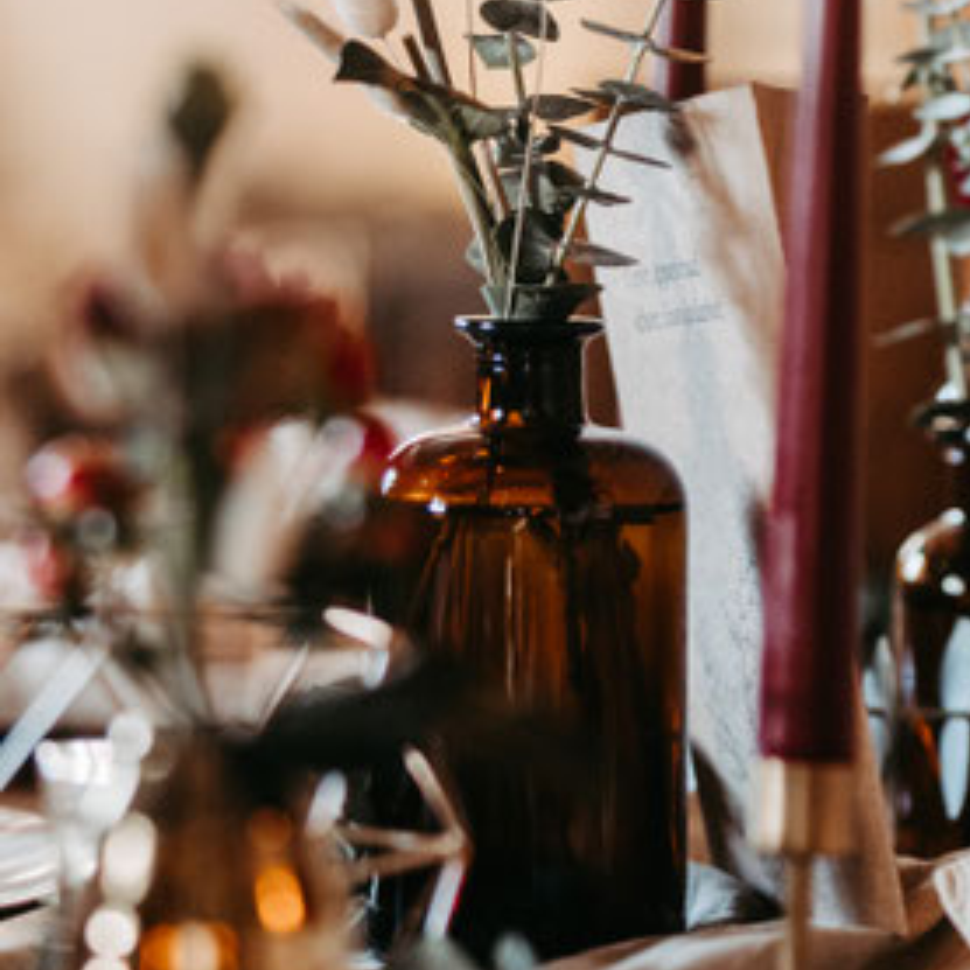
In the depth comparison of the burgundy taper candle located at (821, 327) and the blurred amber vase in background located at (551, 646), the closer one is the burgundy taper candle.
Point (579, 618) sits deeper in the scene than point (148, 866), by 16.6 centimeters.
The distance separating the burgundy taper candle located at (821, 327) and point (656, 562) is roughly 17.7 centimeters.
